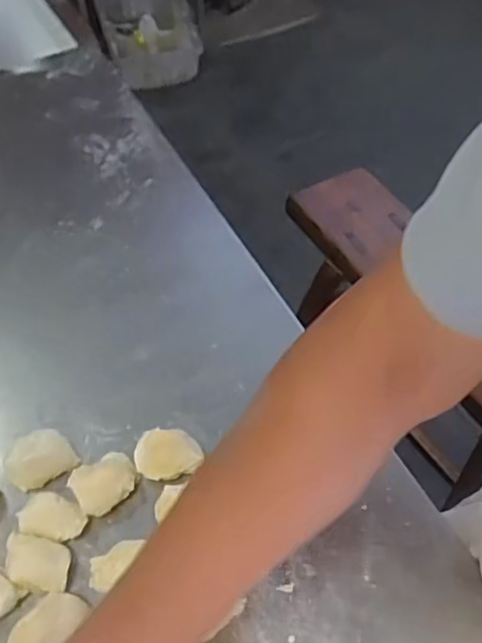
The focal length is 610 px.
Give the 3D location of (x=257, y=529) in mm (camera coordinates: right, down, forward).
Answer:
(9, 116, 324)

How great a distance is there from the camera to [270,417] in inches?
13.11

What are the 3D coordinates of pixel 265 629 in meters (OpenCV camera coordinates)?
(0.018, 0.225, 0.412)

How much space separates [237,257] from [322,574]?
32.6cm

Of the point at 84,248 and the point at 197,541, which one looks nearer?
the point at 197,541

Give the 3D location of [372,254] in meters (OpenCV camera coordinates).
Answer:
(0.186, -0.088, 0.887)

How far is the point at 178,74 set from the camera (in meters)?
2.200

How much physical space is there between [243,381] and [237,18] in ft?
7.126

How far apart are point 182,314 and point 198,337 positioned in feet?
0.098

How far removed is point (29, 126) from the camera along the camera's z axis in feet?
2.440

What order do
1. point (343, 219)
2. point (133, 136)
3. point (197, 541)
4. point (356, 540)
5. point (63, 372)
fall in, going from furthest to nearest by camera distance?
point (343, 219) > point (133, 136) > point (63, 372) > point (356, 540) > point (197, 541)

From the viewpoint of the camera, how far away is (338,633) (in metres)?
0.415

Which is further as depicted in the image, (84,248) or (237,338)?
(84,248)

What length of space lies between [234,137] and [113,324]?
4.935 feet

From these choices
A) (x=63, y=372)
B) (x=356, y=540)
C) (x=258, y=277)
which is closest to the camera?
(x=356, y=540)

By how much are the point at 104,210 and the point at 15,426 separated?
0.259 meters

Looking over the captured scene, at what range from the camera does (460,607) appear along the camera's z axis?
0.430 meters

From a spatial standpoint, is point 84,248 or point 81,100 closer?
point 84,248

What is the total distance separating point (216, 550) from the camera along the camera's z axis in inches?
12.56

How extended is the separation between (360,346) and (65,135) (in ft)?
1.763

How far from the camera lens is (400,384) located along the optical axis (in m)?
0.328

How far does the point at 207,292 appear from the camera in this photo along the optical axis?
60.8cm

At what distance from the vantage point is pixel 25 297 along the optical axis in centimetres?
59.6
